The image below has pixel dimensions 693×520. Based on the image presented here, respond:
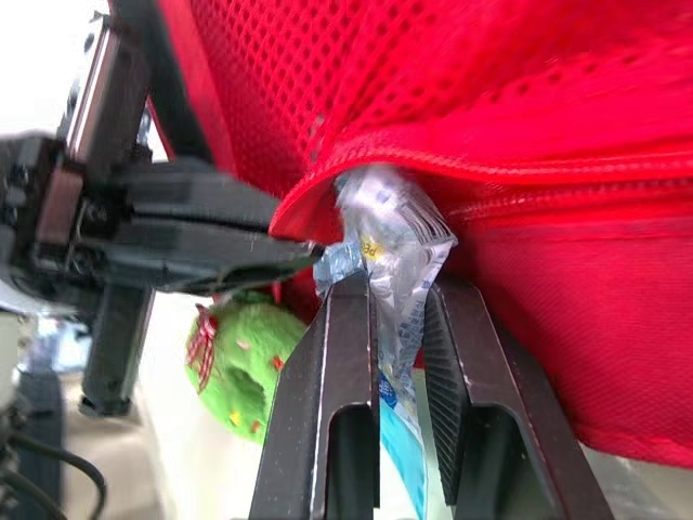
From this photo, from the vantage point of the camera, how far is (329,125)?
0.102 meters

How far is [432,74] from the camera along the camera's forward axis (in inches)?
2.90

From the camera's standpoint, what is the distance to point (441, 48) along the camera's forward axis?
7.2cm

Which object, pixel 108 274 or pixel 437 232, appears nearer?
pixel 437 232

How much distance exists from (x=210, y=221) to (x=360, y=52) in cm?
5.1

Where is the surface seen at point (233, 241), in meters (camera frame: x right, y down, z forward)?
(-0.026, -0.003, 0.094)

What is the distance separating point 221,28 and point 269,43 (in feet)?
0.070

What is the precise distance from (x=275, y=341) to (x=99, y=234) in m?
0.057

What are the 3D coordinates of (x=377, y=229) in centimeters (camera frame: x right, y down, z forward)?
(0.6, -0.5, 8.1)

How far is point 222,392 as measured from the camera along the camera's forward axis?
14.1 cm

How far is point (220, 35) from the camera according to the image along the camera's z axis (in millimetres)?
128

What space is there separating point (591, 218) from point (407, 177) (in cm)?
3.1

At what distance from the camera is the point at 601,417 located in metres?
0.066

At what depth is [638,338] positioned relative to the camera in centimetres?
6.2

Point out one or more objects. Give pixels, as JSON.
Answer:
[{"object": "clear plastic packet", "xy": [392, 229]}]

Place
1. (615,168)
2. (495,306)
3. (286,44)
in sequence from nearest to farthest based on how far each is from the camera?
1. (615,168)
2. (495,306)
3. (286,44)

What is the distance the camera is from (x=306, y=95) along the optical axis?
0.112m

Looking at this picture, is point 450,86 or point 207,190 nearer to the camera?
point 450,86
